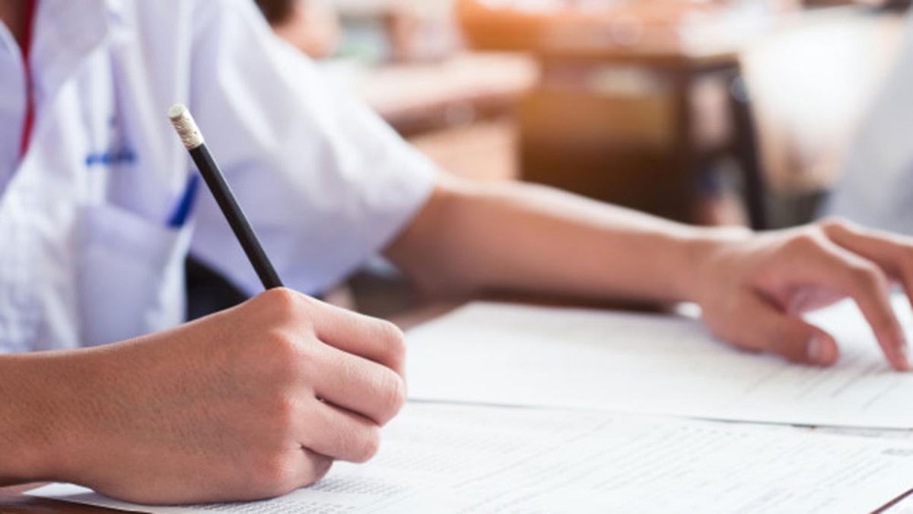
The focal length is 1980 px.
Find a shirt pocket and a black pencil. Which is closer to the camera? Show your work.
Shirt pocket: at (128, 275), depth: about 103.7 cm
Black pencil: at (223, 195), depth: about 81.4 cm
Depths: 81.4 < 103.7
Answer: black pencil
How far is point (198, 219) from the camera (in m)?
1.104
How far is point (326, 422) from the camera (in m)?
0.788
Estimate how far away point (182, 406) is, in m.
0.781
